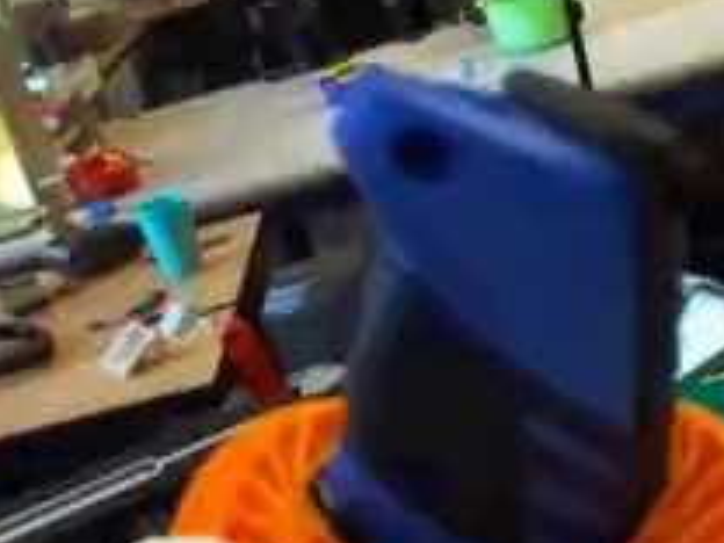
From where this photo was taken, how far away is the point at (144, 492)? 0.31 m.
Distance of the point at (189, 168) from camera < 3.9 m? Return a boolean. True
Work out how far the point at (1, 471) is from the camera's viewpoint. 1.45 m.
